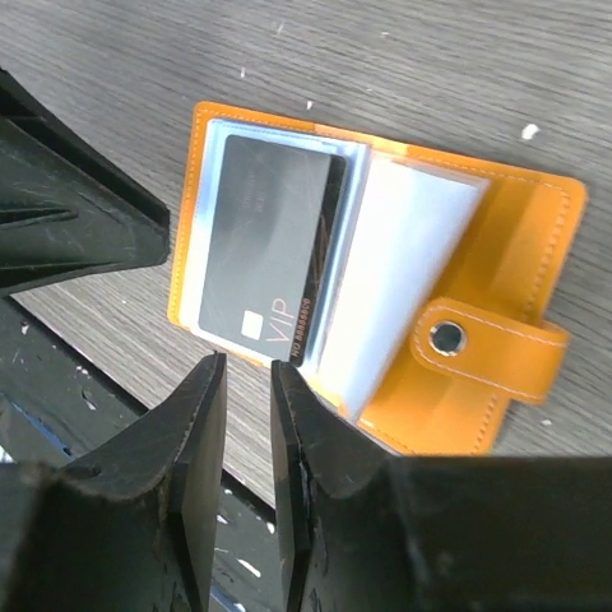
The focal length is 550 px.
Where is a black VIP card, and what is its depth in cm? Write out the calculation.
Position in the image: (279, 188)
Edges: (245, 346), (287, 145)
Size in pixels = √((287 - 245)² + (346 - 145)²) = 205 px
True size ≈ 8.5 cm
Distance = focal length · true size / size in pixels = 550 · 8.5 / 205 = 22.8 cm
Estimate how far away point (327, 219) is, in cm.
20.8
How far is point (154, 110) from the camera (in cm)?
25.6
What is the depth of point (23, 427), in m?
0.359
